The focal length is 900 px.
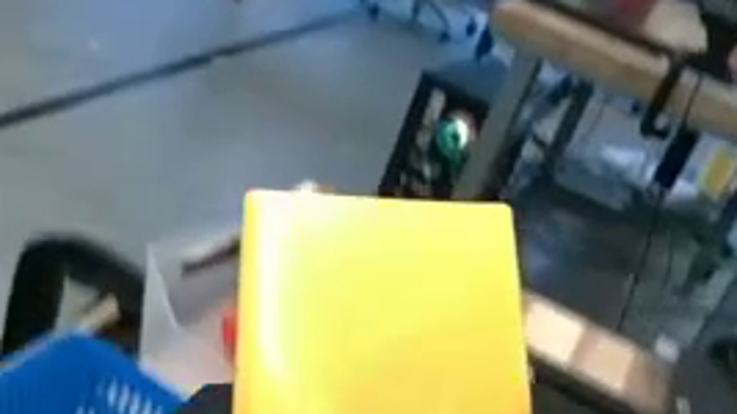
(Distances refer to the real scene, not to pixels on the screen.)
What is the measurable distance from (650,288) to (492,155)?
0.89 metres

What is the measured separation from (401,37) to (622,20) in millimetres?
2721

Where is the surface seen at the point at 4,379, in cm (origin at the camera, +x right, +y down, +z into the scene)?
(-16.7, 7.9, 39.2)

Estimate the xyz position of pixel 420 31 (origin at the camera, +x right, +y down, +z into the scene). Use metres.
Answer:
(0.264, -0.918, 4.836)

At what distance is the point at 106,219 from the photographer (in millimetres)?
2278

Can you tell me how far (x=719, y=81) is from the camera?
5.674ft

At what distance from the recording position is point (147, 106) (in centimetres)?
297.2

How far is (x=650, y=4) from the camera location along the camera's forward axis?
2016 mm

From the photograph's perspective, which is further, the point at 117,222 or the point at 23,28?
the point at 23,28

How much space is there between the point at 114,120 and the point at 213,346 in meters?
2.40

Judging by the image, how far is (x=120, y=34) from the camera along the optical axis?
3460mm

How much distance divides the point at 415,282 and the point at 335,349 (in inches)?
0.47

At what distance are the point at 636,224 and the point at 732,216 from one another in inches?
12.59

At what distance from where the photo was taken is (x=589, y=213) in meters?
2.76

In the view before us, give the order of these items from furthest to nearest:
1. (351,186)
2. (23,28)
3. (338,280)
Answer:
(23,28) > (351,186) > (338,280)

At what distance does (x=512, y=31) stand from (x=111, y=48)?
6.450 ft

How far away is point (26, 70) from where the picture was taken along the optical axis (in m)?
2.91

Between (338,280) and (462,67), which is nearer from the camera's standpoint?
(338,280)

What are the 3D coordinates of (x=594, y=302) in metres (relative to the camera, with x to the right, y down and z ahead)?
(0.593, 0.255, 2.410)

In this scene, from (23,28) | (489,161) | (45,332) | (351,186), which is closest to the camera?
(45,332)

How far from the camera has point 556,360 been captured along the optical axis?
0.68 metres

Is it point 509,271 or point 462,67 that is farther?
point 462,67

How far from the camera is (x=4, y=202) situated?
2198mm
